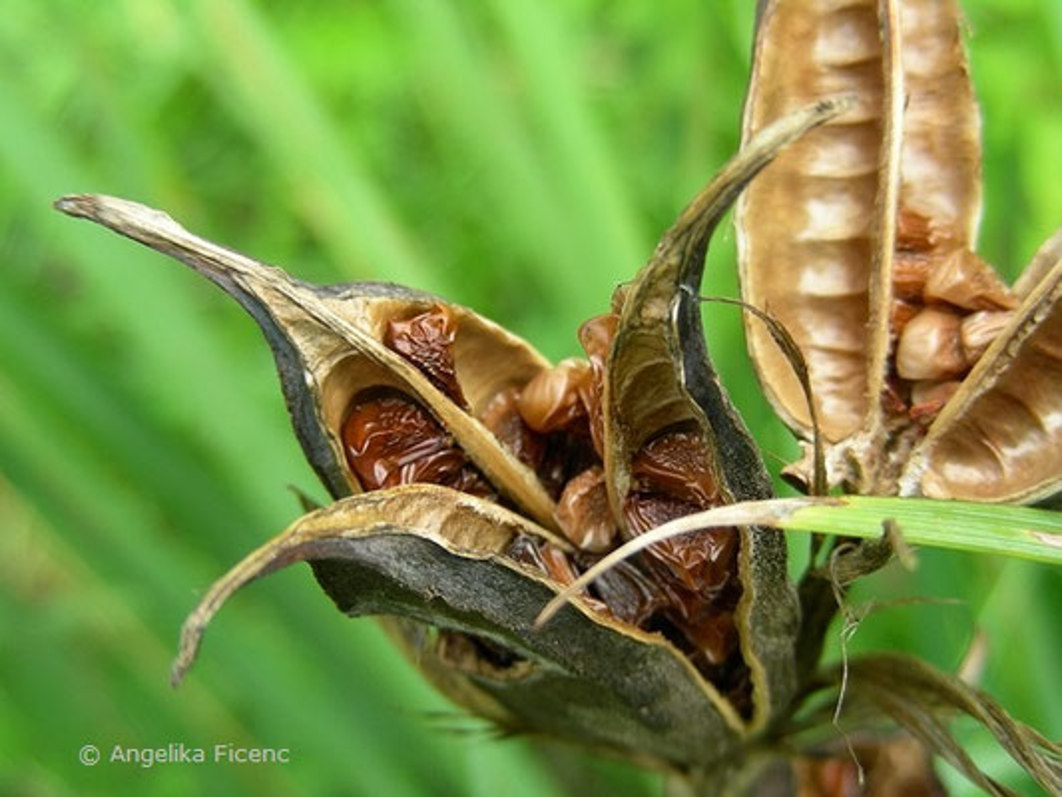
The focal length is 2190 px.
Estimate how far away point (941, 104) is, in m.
0.114
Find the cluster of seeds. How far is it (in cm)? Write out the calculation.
Location: (576, 489)
Edge pixels: (385, 341), (748, 672)
Span in the image = sqrt((748 - 385)^2 + (672 - 341)^2) = 491 px
Real span: about 2.4 cm
Distance from the camera = focal length * real span / span in the image = 2190 * 2.4 / 491 = 10.7 cm
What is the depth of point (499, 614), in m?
0.101
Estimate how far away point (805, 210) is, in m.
0.113
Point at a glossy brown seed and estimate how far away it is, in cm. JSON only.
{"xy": [405, 447], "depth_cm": 10.7}
